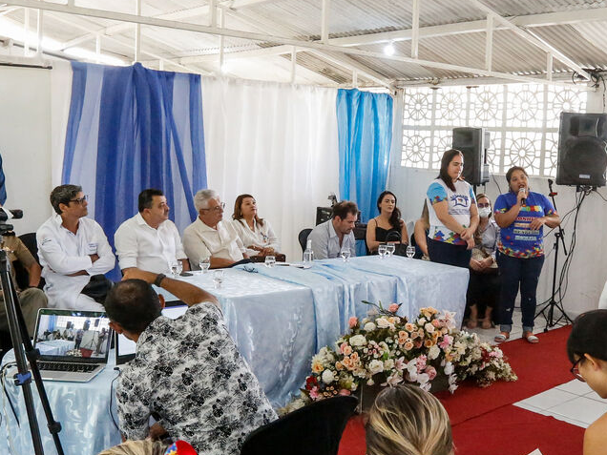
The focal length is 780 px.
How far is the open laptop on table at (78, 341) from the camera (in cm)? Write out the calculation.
Edge pixels: (34, 345), (112, 345)
Real size ≈ 28.0 cm
Size in pixels = 112 − 34 = 78 px
Distance from the camera = focal length × real size / size in pixels = 780 × 28.0 / 78 = 280.0 cm
